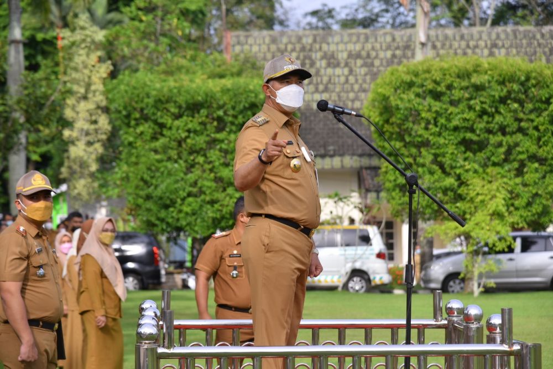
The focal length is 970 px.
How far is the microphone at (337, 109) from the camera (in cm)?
593.0
